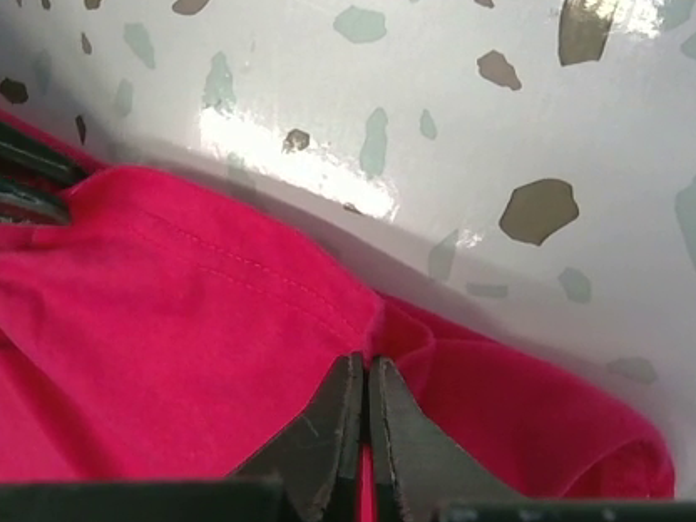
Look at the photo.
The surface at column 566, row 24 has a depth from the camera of 6 inches.
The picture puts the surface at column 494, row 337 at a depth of 7 inches.
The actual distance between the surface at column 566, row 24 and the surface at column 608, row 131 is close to 1 inch.
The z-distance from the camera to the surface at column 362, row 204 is 7 inches.
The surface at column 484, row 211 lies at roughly 6 inches from the camera.
